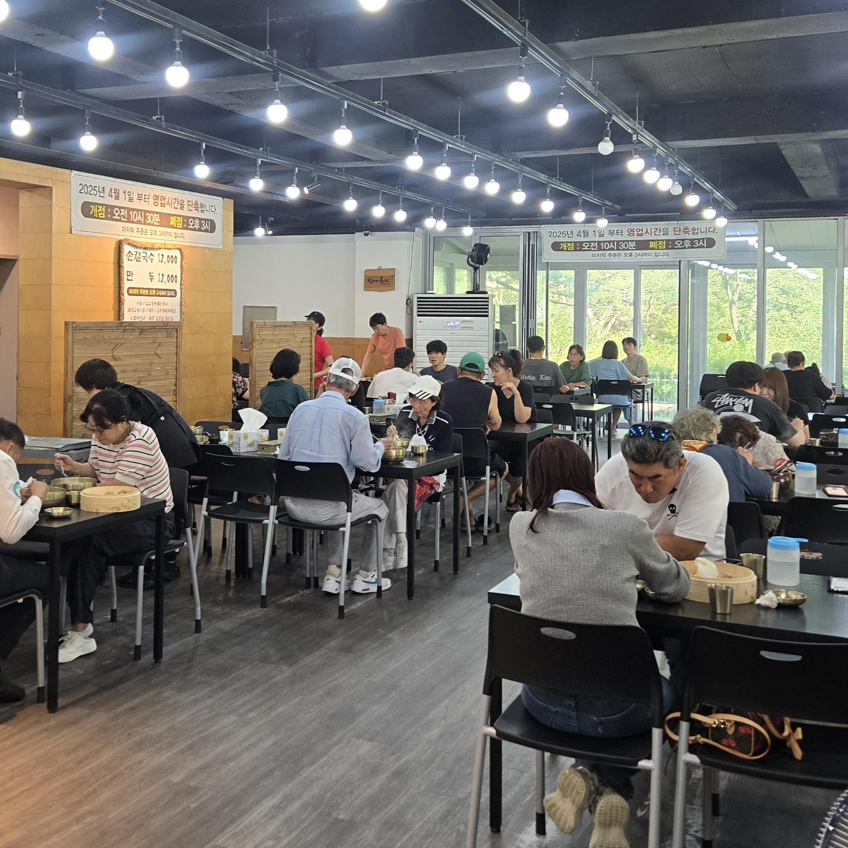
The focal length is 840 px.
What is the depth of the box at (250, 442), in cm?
537.3
